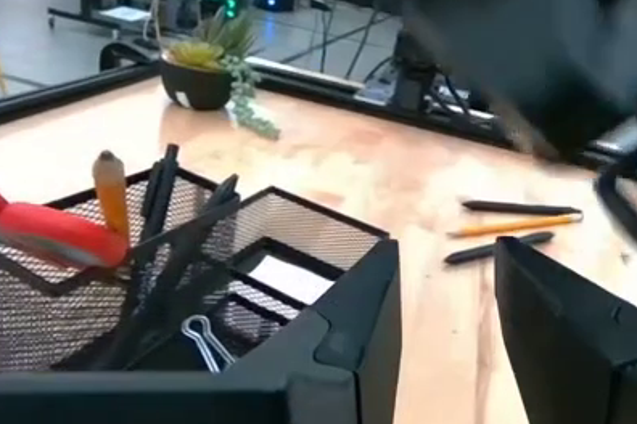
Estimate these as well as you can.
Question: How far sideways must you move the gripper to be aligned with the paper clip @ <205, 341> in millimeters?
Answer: 102 mm to the left.

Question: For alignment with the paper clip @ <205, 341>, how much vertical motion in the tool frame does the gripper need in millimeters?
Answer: 110 mm down.

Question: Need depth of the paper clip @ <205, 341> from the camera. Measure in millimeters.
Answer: 250 mm.

